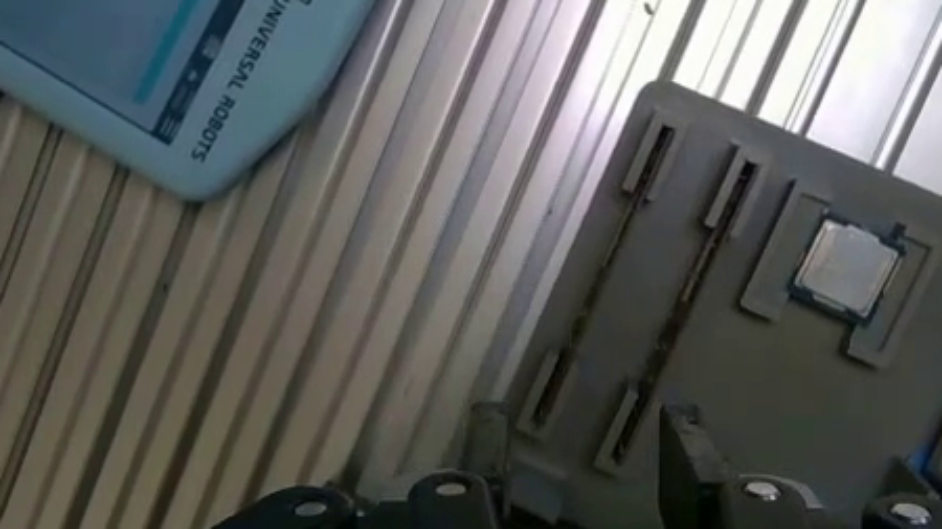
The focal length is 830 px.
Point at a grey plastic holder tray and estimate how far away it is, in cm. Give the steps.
Pixel: (683, 302)
Endpoints: (560, 279), (935, 439)
Apparent size = sqrt((935 - 560)**2 + (439 - 279)**2) = 408 px
Actual size ~ 16.9 cm
Distance = focal length * actual size / apparent size = 830 * 16.9 / 408 = 34.4 cm
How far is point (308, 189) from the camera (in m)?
0.377
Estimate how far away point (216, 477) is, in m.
0.391
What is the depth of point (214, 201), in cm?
38.3
